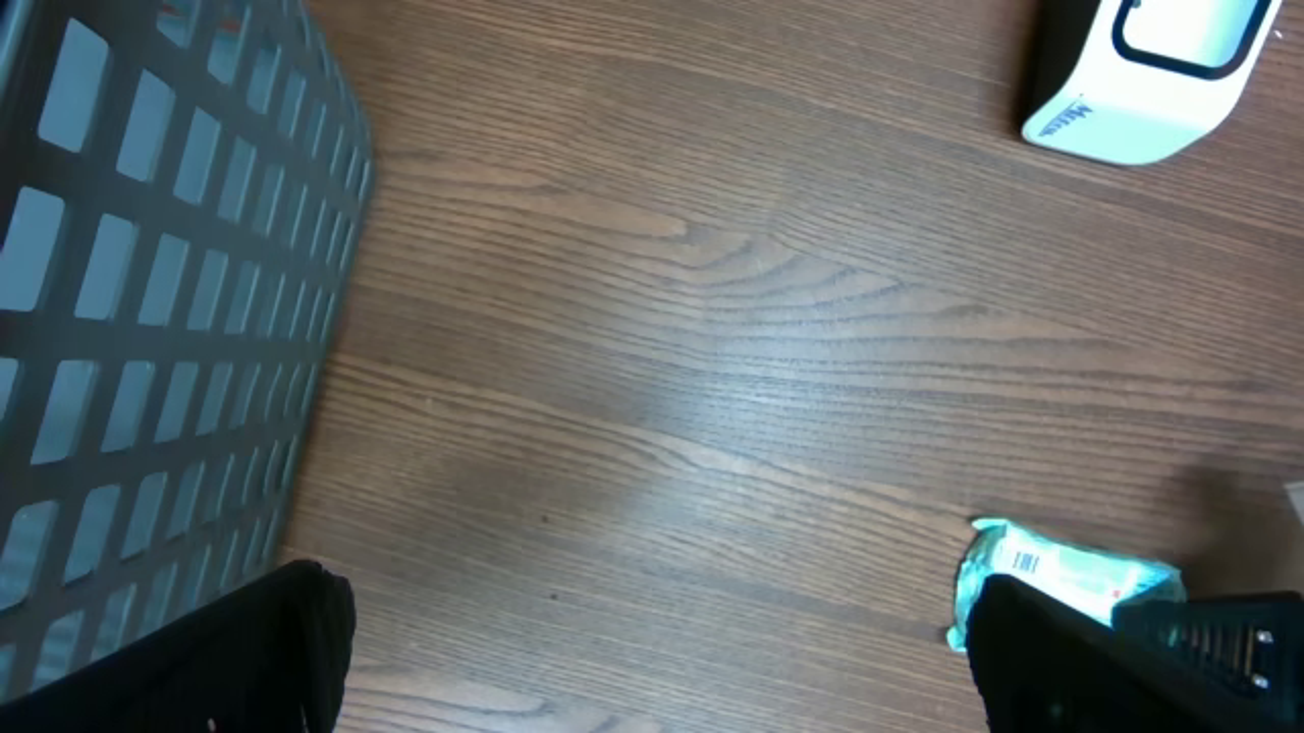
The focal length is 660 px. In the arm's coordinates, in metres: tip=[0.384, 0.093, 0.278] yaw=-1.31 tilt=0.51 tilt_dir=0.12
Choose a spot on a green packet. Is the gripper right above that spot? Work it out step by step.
Green packet: pixel (1093, 579)
Going straight down, the gripper lands at: (613, 451)
Offset right in the image ≈ 0.285 m
Offset up in the image ≈ -0.074 m
Image right, in the arm's axes = (cos(yaw), sin(yaw)) = (cos(-1.31), sin(-1.31)) = (0.258, -0.966)
Image up, in the arm's axes = (-sin(yaw), cos(yaw)) = (0.966, 0.258)
Move = offset right × image right + offset up × image up = 0.285 × (0.258, -0.966) + (-0.074) × (0.966, 0.258) = (0.002, -0.294) m
New position = tip + move = (0.384, 0.093) + (0.002, -0.294) = (0.386, -0.201) m
Distance to move = √(0.002² + (-0.294)²) = 0.294 m
Lined up (within 0.02 m)? 0.294 ≥ 0.02, so no
